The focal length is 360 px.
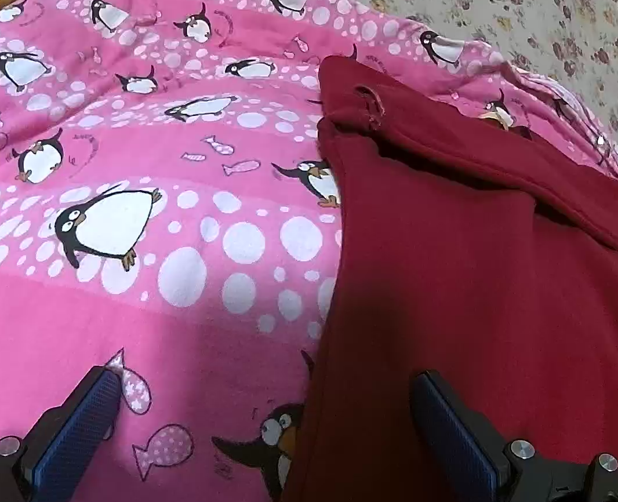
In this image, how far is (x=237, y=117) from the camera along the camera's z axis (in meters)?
0.23

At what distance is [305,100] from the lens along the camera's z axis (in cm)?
29.0

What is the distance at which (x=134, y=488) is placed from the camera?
78 millimetres

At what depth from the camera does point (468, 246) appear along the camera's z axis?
15.6cm

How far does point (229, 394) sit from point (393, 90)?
0.21 m

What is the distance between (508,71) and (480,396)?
0.40 meters

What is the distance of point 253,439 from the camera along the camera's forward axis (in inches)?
3.75

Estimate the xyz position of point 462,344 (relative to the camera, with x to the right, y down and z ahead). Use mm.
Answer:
(58, 34, 122)

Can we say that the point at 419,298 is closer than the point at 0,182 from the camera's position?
Yes

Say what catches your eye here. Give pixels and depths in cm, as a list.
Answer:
- dark red garment [501, 315]: 13.3 cm
- pink penguin blanket [96, 246]: 12.6 cm

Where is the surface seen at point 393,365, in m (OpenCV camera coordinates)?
(0.029, 0.037, 0.113)

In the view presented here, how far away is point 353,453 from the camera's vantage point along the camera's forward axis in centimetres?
9.2

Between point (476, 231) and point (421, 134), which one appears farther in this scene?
point (421, 134)

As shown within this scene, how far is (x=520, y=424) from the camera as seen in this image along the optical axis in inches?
4.12

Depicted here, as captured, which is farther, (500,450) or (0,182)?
(0,182)

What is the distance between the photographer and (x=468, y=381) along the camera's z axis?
113 millimetres

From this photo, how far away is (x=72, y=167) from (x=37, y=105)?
0.09m

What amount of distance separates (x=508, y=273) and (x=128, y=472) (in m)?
0.17
